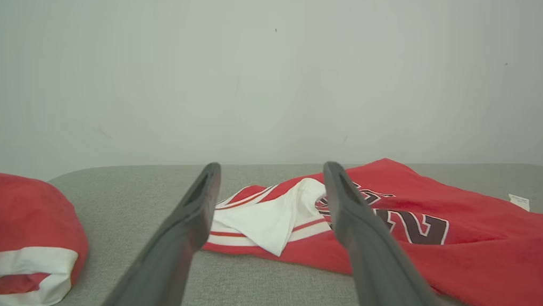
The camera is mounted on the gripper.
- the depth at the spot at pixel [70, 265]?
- Approximately 21.4 centimeters
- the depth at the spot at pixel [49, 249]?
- Approximately 21.1 centimeters
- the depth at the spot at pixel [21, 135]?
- Approximately 60.2 centimeters
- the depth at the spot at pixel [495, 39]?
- Approximately 60.0 centimeters
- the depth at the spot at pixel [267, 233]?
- Approximately 27.4 centimeters
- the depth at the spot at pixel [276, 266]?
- Approximately 26.1 centimeters
